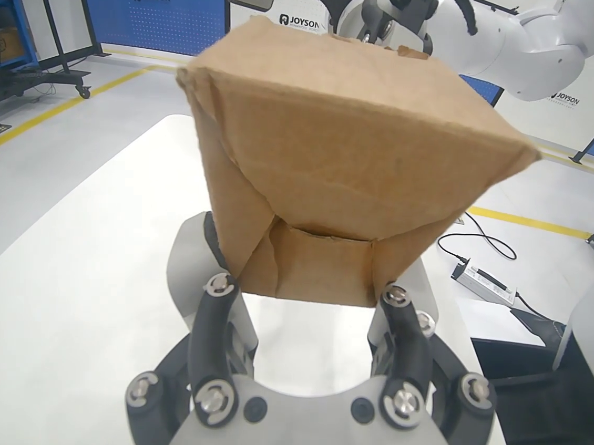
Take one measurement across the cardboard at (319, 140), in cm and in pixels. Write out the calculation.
Physical size ≈ 8.0 cm
Endpoints: (226, 36), (420, 253)
Size in the image = √((420 - 226)² + (253 - 36)²) = 291 px
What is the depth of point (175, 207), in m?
0.380
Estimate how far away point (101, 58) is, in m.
2.546
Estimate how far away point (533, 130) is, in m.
2.779
